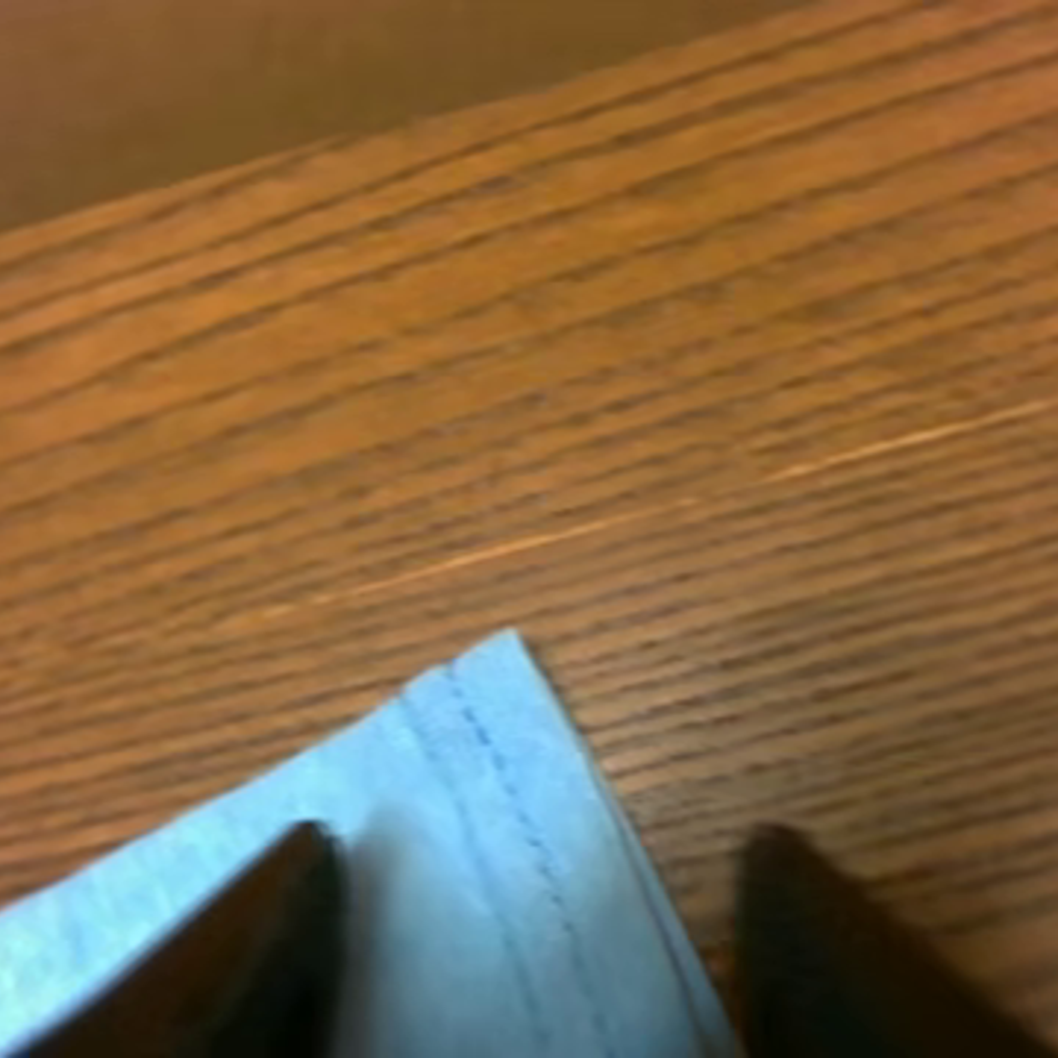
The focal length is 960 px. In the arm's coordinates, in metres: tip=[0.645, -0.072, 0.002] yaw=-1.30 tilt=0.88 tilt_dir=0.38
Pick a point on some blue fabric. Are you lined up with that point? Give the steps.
Blue fabric: pixel (524, 956)
Spot straight below the gripper: (547, 883)
Error right in the picture ≈ -0.002 m
Error up in the picture ≈ -0.008 m
Picture right, in the arm's axes = (cos(yaw), sin(yaw)) = (cos(-1.30), sin(-1.30)) = (0.267, -0.964)
Picture up, in the arm's axes = (-sin(yaw), cos(yaw)) = (0.964, 0.267)
Move = error right × picture right + error up × picture up = -0.002 × (0.267, -0.964) + (-0.008) × (0.964, 0.267) = (-0.008, 0.000) m
Target = tip + move = (0.645, -0.072) + (-0.008, 0.000) = (0.637, -0.072) m
Distance to move = √((-0.008)² + 0.000²) = 0.008 m
Lined up (within 0.02 m)? 0.008 < 0.02, so yes
